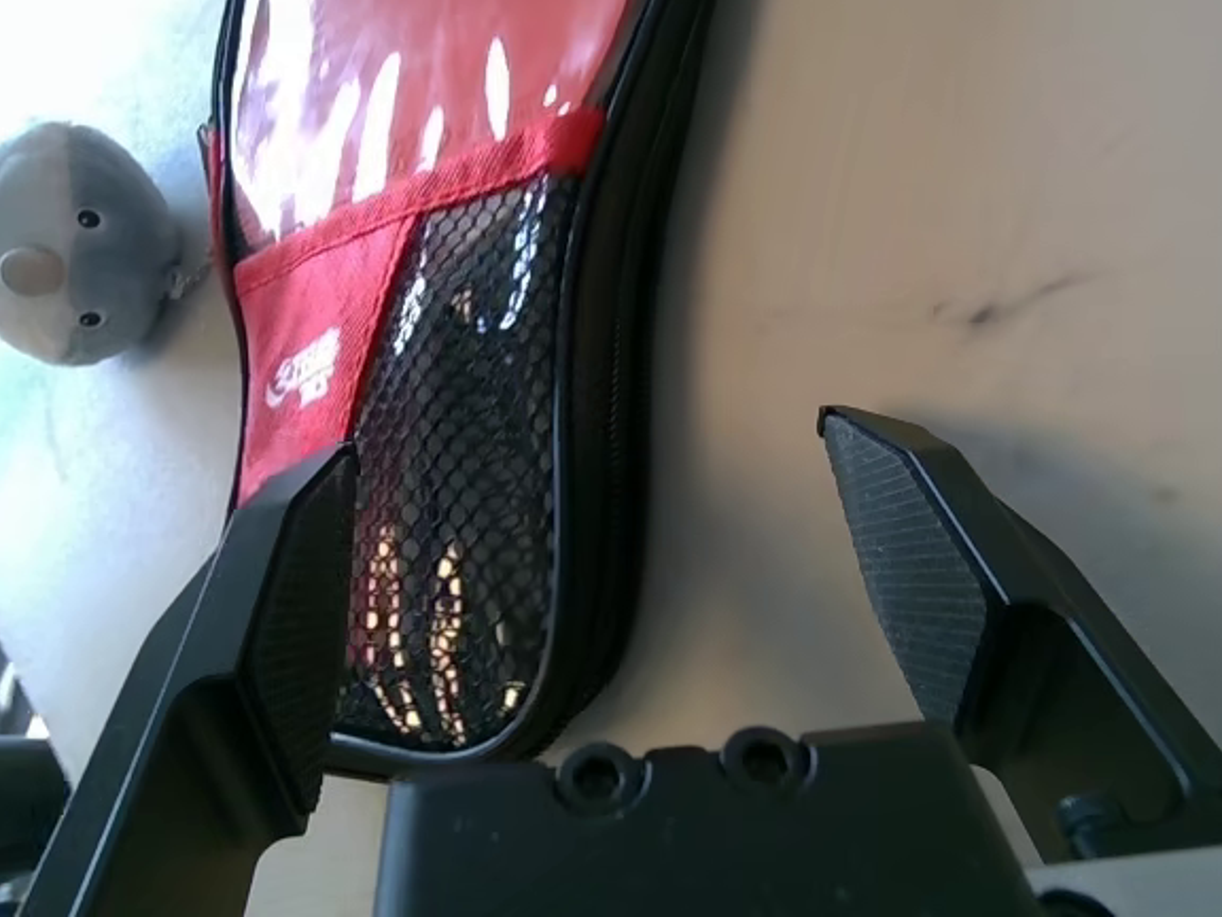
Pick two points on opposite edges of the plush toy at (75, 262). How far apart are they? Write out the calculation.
Physical span ≈ 6.5 cm
Edges: (13, 139), (120, 351)
Apparent span = √((120 - 13)² + (351 - 139)²) = 237 px
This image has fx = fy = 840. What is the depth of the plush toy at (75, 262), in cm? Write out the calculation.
Distance from the camera = focal length · physical span / apparent span = 840 · 6.5 / 237 = 23.0 cm
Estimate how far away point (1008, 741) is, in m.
0.089
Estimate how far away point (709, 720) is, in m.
0.149
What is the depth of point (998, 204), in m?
0.140
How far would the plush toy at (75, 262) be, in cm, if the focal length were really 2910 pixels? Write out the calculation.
Distance from the camera = focal length · physical span / apparent span = 2910 · 6.5 / 237 = 79.8 cm
